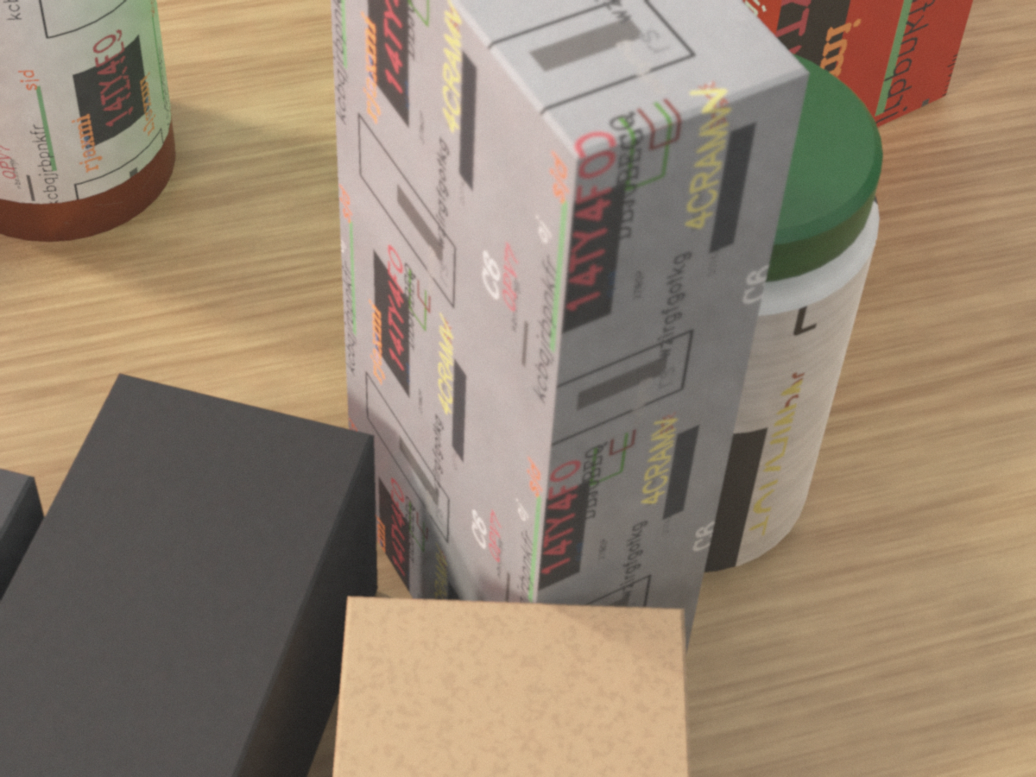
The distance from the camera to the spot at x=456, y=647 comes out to 371 millimeters.
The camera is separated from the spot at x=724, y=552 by 458 millimeters.
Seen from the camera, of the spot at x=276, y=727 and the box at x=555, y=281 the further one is the spot at x=276, y=727.
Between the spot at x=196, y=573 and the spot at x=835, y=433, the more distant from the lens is the spot at x=835, y=433.
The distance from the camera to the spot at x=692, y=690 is 451 millimeters.
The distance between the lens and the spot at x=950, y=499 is 488 millimeters.
